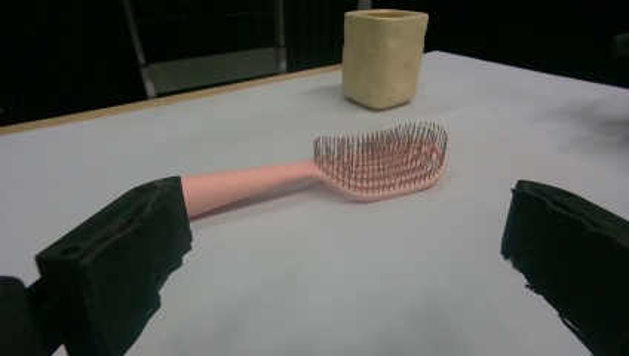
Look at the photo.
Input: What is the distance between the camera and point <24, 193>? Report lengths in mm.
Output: 265
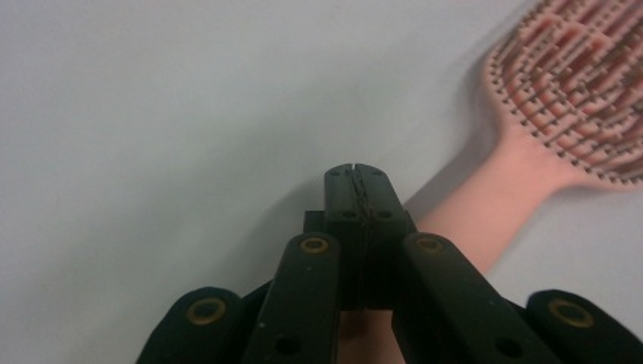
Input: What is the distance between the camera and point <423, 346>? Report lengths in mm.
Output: 63
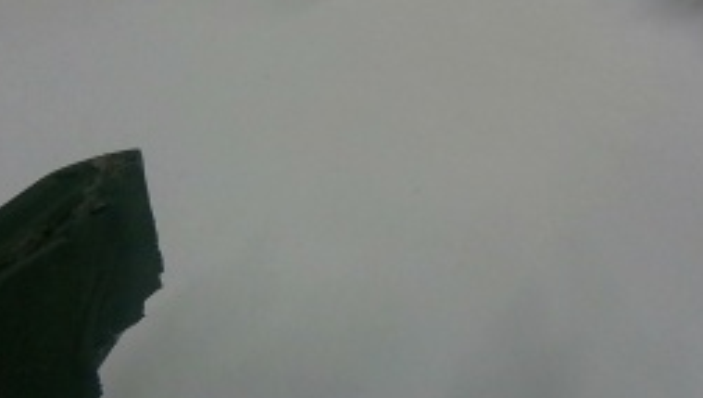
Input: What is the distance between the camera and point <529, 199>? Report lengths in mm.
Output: 217
